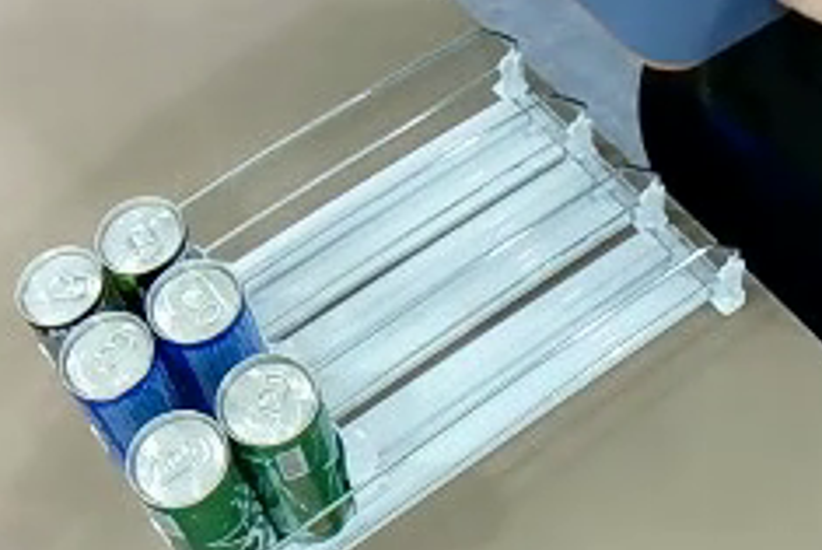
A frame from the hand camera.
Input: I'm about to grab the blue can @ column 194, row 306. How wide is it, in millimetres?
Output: 49
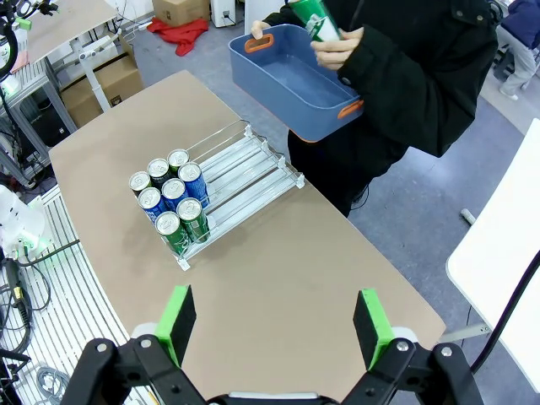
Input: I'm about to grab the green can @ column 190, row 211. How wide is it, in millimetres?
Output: 51
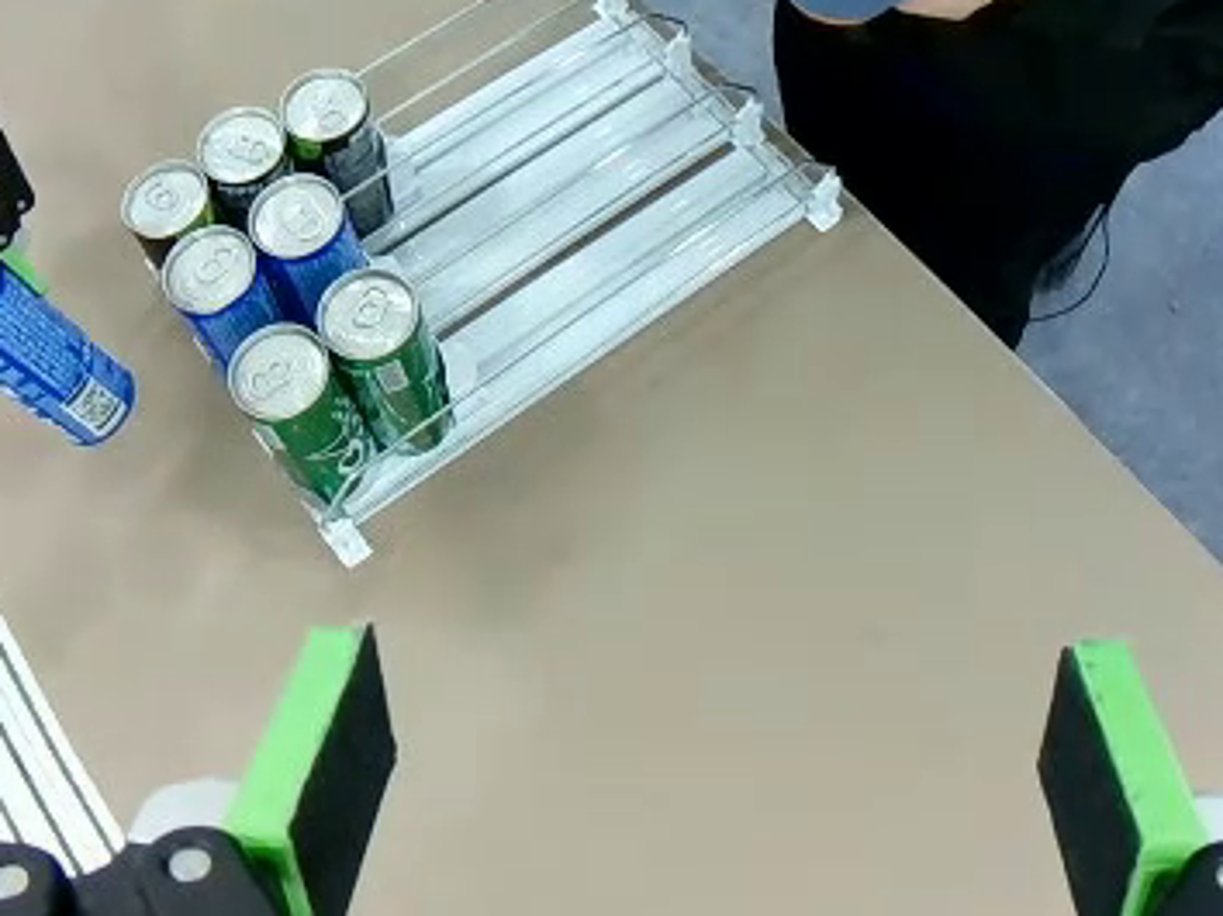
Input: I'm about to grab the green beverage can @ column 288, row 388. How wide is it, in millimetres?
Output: 47
